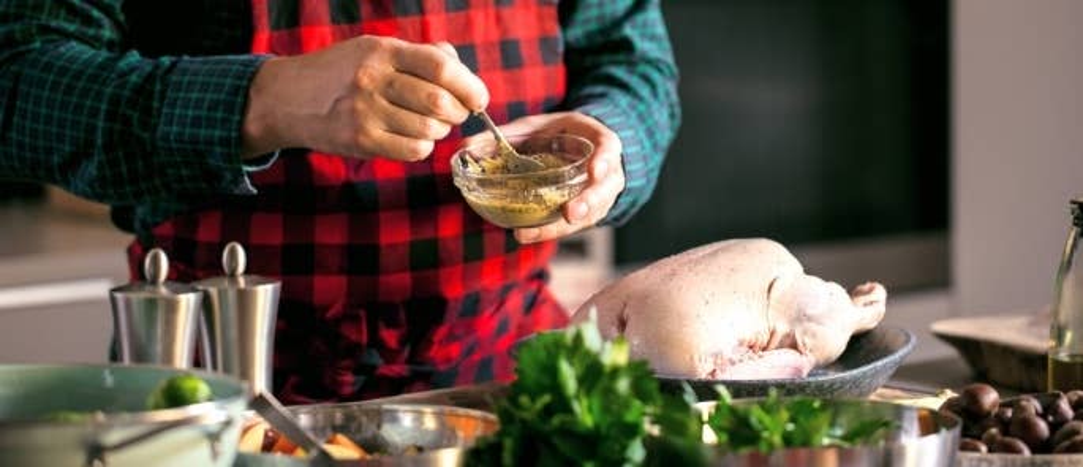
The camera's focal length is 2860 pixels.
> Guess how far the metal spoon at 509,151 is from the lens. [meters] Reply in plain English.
It's roughly 2.44 m from the lens.
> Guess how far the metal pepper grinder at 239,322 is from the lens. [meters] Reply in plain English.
It's roughly 2.14 m from the lens.
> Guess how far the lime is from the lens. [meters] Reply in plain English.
It's roughly 1.88 m from the lens.
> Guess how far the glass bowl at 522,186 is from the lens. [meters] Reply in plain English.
It's roughly 2.38 m from the lens.
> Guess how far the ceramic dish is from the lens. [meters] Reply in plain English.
It's roughly 2.24 m from the lens.
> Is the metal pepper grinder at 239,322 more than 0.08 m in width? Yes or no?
No
